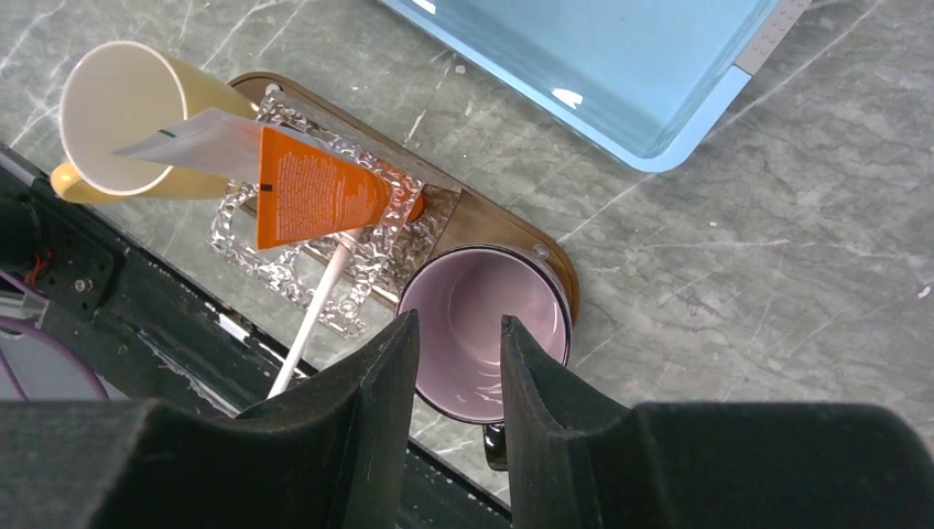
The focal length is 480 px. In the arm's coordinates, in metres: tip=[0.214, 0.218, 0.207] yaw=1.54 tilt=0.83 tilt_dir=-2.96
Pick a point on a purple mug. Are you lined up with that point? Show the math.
Purple mug: pixel (481, 281)
Going straight down, the gripper lands at: (528, 276)
Gap right in the picture ≈ -0.029 m
Gap up in the picture ≈ -0.003 m
Picture right, in the arm's axes = (cos(yaw), sin(yaw)) = (cos(1.54), sin(1.54)) = (0.031, 1.000)
Picture up, in the arm's axes = (-sin(yaw), cos(yaw)) = (-1.000, 0.031)
Move = gap right × picture right + gap up × picture up = -0.029 × (0.031, 1.000) + (-0.003) × (-1.000, 0.031) = (0.002, -0.029) m
Goal = tip + move = (0.214, 0.218) + (0.002, -0.029) = (0.216, 0.189) m
Distance to move = √(0.002² + (-0.029)²) = 0.029 m
Lined up (within 0.02 m)? 0.029 ≥ 0.02, so no
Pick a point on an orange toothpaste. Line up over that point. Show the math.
Orange toothpaste: pixel (322, 195)
Going straight down, the gripper lands at: (528, 276)
Gap right in the picture ≈ -0.074 m
Gap up in the picture ≈ 0.045 m
Picture right, in the arm's axes = (cos(yaw), sin(yaw)) = (cos(1.54), sin(1.54)) = (0.031, 1.000)
Picture up, in the arm's axes = (-sin(yaw), cos(yaw)) = (-1.000, 0.031)
Move = gap right × picture right + gap up × picture up = -0.074 × (0.031, 1.000) + 0.045 × (-1.000, 0.031) = (-0.047, -0.073) m
Goal = tip + move = (0.214, 0.218) + (-0.047, -0.073) = (0.167, 0.145) m
Distance to move = √((-0.047)² + (-0.073)²) = 0.087 m
Lined up already (within 0.02 m)? 0.087 ≥ 0.02, so no
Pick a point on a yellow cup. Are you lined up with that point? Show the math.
Yellow cup: pixel (134, 90)
Going straight down, the gripper lands at: (528, 276)
Gap right in the picture ≈ -0.221 m
Gap up in the picture ≈ 0.112 m
Picture right, in the arm's axes = (cos(yaw), sin(yaw)) = (cos(1.54), sin(1.54)) = (0.031, 1.000)
Picture up, in the arm's axes = (-sin(yaw), cos(yaw)) = (-1.000, 0.031)
Move = gap right × picture right + gap up × picture up = -0.221 × (0.031, 1.000) + 0.112 × (-1.000, 0.031) = (-0.119, -0.218) m
Goal = tip + move = (0.214, 0.218) + (-0.119, -0.218) = (0.095, 0.000) m
Distance to move = √((-0.119)² + (-0.218)²) = 0.248 m
Lined up (within 0.02 m)? 0.248 ≥ 0.02, so no
